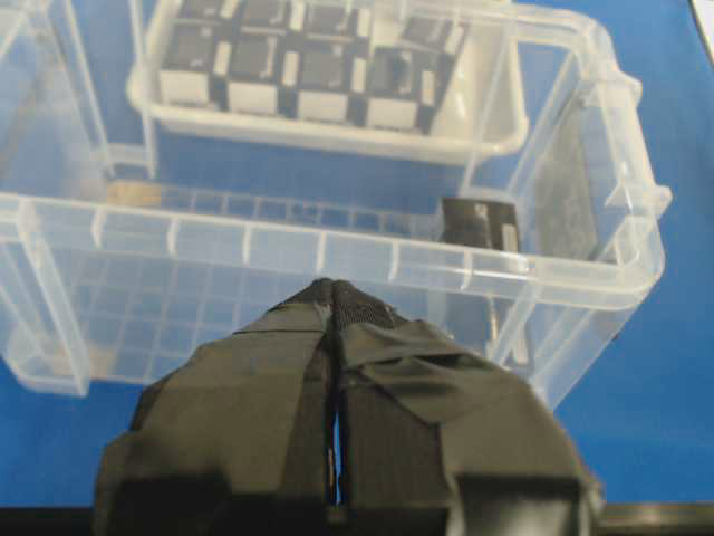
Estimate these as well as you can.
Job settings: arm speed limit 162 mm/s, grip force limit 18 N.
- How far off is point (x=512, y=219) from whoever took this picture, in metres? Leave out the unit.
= 0.458
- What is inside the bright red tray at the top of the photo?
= The tray at the top is white or cream, not red, and it holds several small black-and-white boxes.
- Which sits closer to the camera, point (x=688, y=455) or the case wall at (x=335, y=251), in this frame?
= case wall at (x=335, y=251)
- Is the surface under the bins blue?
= Yes, it is blue.
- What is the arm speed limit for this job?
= 162 mm/s
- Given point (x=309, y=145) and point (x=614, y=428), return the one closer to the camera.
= point (x=614, y=428)
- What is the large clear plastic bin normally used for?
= Storing or carrying items
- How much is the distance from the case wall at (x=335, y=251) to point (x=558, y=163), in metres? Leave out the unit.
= 0.189
